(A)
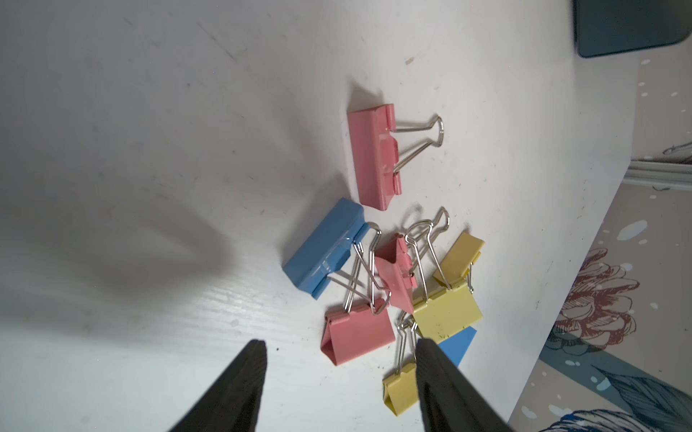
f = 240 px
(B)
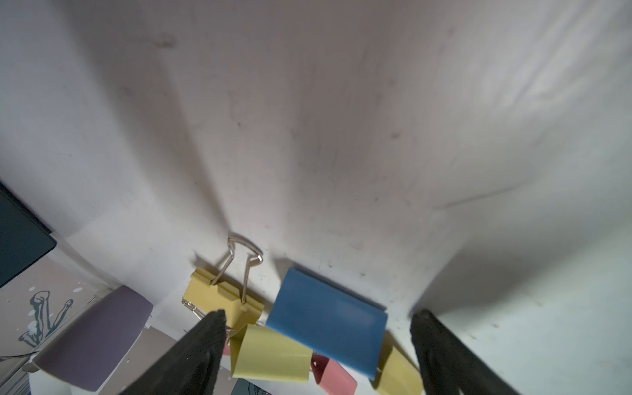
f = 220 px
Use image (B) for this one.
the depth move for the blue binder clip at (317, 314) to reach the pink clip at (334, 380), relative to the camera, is farther
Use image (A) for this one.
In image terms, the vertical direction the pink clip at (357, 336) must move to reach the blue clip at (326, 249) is up.
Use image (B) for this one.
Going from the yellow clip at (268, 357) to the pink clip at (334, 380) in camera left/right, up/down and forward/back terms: 4.4 centimeters right, 4.5 centimeters down and 4.0 centimeters forward.
